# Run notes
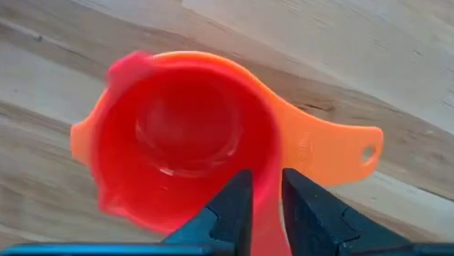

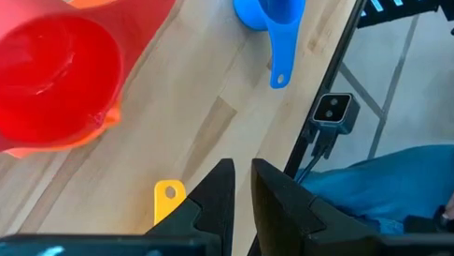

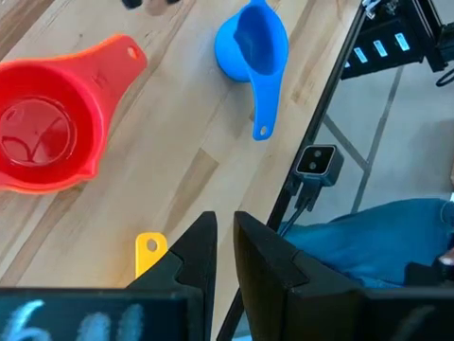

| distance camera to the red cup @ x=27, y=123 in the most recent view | 21.5 centimetres |
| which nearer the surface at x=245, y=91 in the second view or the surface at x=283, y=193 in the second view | the surface at x=283, y=193 in the second view |
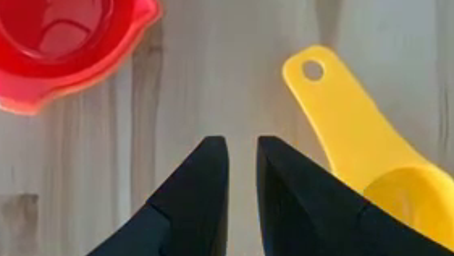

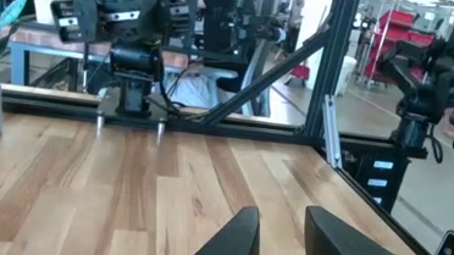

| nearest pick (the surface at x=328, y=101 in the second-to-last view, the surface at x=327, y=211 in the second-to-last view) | the surface at x=327, y=211 in the second-to-last view |
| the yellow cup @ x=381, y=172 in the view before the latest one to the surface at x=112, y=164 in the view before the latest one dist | 12.9 centimetres |
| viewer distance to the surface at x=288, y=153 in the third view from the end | 41.6 centimetres |
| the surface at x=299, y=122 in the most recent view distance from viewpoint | 87.3 centimetres |
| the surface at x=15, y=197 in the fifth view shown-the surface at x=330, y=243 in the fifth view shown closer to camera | the surface at x=330, y=243 in the fifth view shown |
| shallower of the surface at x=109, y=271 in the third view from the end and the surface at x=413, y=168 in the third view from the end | the surface at x=109, y=271 in the third view from the end |
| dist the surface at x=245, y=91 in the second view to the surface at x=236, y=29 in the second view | 7.0 centimetres |
